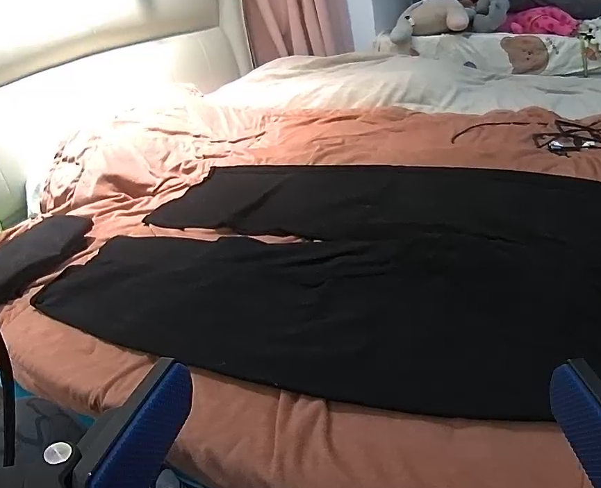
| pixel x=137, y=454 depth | 82 mm. |
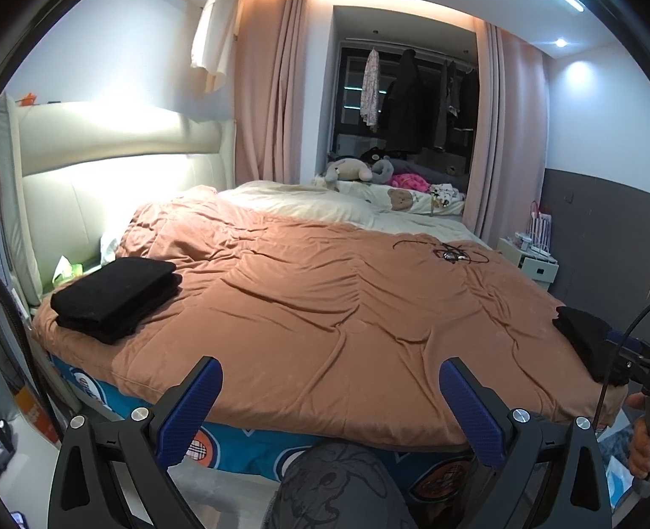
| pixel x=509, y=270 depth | 872 mm. |
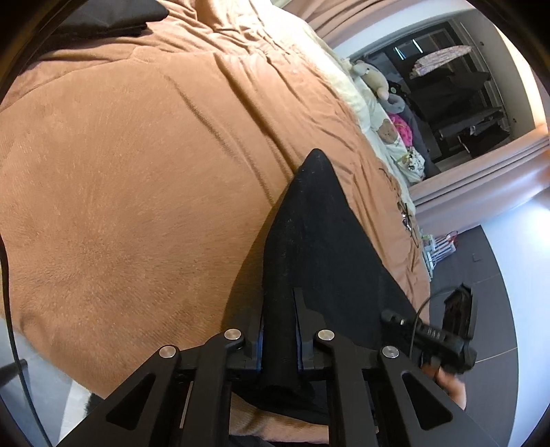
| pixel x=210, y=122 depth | 194 mm. |
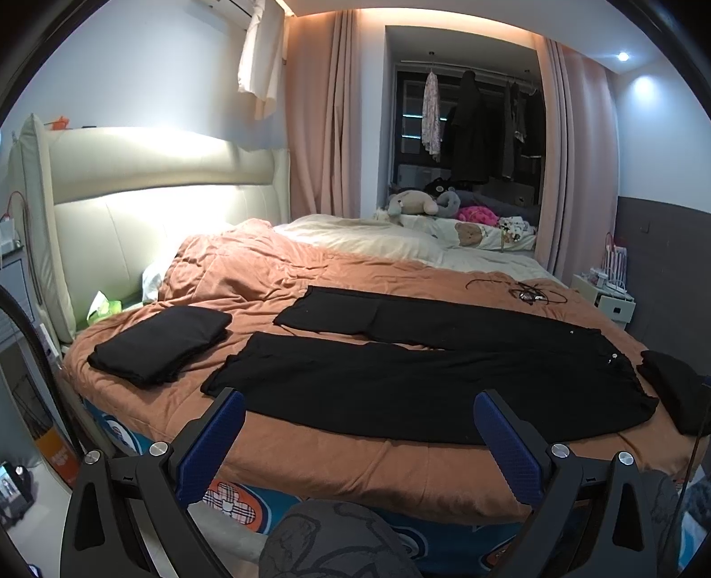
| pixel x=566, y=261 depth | 1431 mm. |
